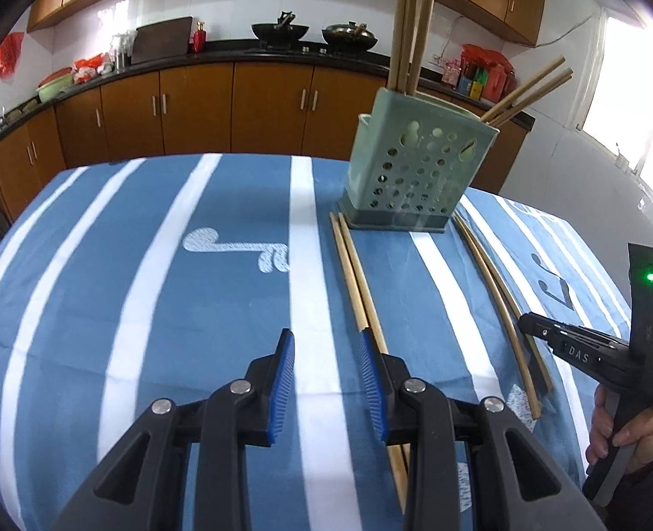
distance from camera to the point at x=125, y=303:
16.3 centimeters
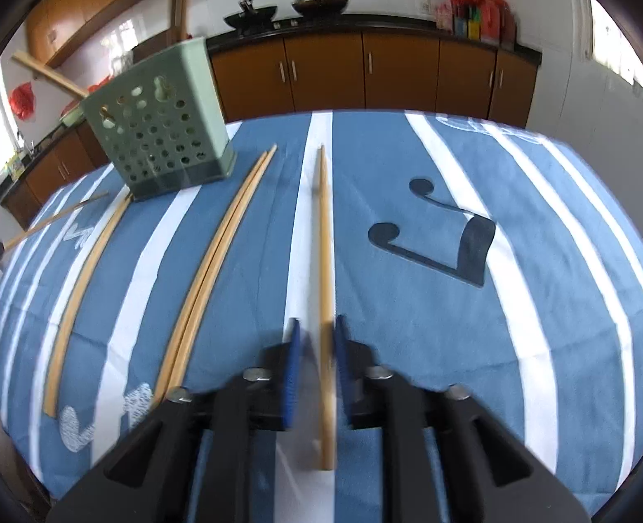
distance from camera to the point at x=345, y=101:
115.4 centimeters
